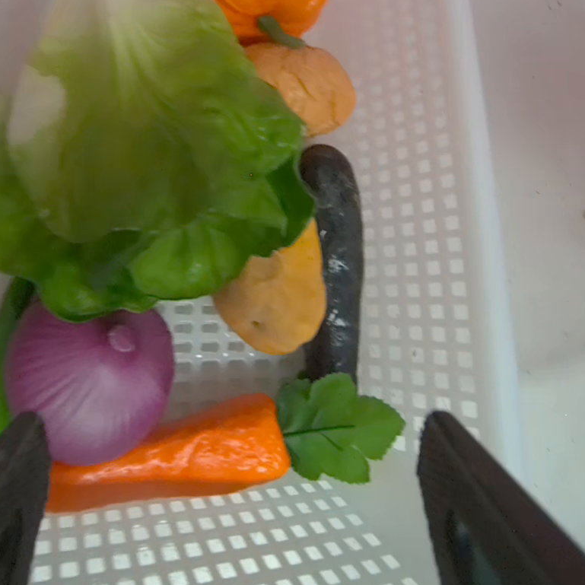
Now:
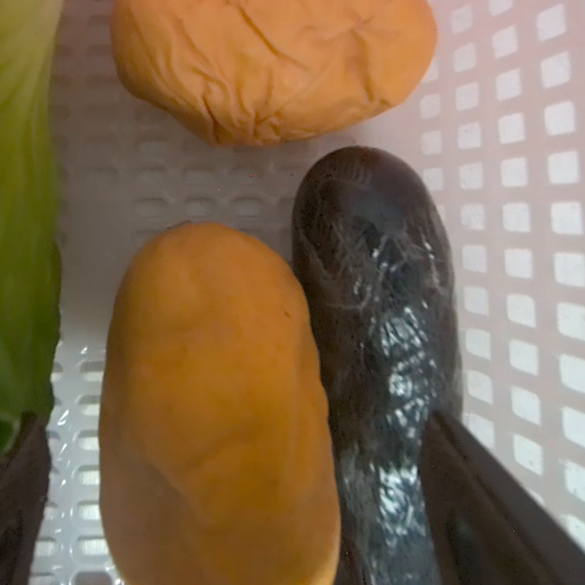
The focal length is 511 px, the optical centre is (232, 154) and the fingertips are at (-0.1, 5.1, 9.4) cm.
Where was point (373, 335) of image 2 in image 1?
[334, 218]
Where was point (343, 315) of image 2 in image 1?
[321, 210]
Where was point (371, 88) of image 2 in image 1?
[334, 116]
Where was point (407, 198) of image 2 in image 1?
[344, 164]
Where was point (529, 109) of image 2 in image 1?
[388, 133]
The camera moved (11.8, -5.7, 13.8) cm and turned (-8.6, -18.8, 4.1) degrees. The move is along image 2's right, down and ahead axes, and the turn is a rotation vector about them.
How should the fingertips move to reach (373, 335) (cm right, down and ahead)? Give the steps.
Same point in image 1: (334, 218)
Lens distortion: small
Without the rotation = (334, 218) rotated by (8.6, 18.8, -4.1) degrees = (529, 129)
Parallax in y = 129 - 335 = -206 px
Pixels from centre = 129 - 154 = -25 px
Depth = (focal length × move down - pixels from centre × move ahead) / parallax = (511 × (-5.7) - (-25) × 13.8) / (-206) = (-2912.7 - (-345)) / (-206) = -2567.7 / (-206) = 12.5 cm
Right of the camera ≈ 3.4 cm
Down from the camera ≈ 4.1 cm
Offset = (right, down, depth) - fingertips = (3.4, 4.1, 12.5) - (-0.1, 5.1, 9.4) = (3.5, -1.0, 3.1) cm
Between the fingers? no
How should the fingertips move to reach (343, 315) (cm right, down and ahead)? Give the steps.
Same point in image 1: (321, 210)
Lens distortion: small
Without the rotation = (321, 210) rotated by (8.6, 18.8, -4.1) degrees = (512, 121)
Parallax in y = 121 - 315 = -194 px
Pixels from centre = 121 - 154 = -33 px
Depth = (focal length × move down - pixels from centre × move ahead) / parallax = (511 × (-5.7) - (-33) × 13.8) / (-194) = (-2912.7 - (-455.4)) / (-194) = -2457.3 / (-194) = 12.7 cm
Right of the camera ≈ 2.7 cm
Down from the camera ≈ 3.8 cm
Offset = (right, down, depth) - fingertips = (2.7, 3.8, 12.7) - (-0.1, 5.1, 9.4) = (2.8, -1.3, 3.3) cm
Between the fingers? no
